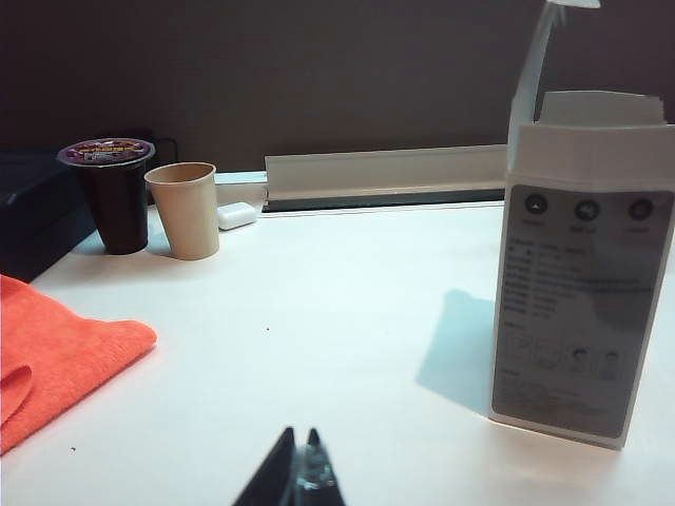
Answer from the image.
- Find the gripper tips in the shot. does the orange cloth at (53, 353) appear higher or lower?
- Higher
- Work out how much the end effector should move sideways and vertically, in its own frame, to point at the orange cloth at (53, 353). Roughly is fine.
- Left: 9 inches / down: 7 inches
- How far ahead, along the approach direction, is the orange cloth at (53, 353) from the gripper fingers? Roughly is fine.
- 9 inches
